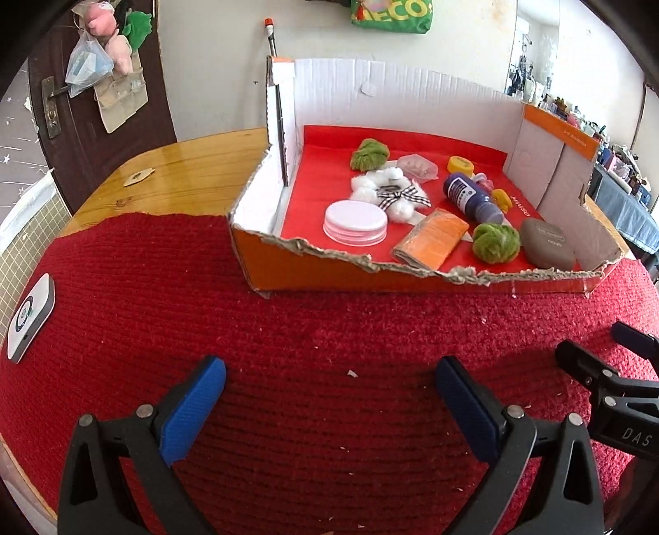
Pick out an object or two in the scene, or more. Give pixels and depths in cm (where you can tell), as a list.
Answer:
- orange cardboard box (330,275): 11.0 cm
- blue bottle (472,196): 16.3 cm
- wooden table (185,173): 24.9 cm
- white round jar (355,223): 14.3 cm
- grey eyeshadow case (547,244)
- orange packet (433,238): 14.3 cm

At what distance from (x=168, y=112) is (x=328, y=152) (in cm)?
138.5

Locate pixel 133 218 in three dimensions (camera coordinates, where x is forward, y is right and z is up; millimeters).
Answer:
(183, -190, 65)

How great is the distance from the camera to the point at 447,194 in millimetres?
189

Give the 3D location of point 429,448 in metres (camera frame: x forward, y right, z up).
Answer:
(0.086, 0.042, -0.070)

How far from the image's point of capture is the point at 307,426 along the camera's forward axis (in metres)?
0.094

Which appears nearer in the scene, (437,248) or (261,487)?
(261,487)

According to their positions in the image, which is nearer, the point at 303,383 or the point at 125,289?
the point at 303,383

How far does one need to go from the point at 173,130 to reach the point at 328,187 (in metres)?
1.463

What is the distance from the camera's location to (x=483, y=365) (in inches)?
4.24

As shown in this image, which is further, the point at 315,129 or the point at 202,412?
the point at 315,129

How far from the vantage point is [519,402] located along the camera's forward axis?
93 millimetres

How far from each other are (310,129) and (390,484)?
0.980 ft

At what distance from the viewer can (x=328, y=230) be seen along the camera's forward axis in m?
0.149

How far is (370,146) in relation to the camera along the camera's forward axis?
0.204 m

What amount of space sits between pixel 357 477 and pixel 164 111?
5.220 ft

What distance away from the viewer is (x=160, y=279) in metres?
0.140

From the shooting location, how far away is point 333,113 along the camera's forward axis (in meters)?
0.223
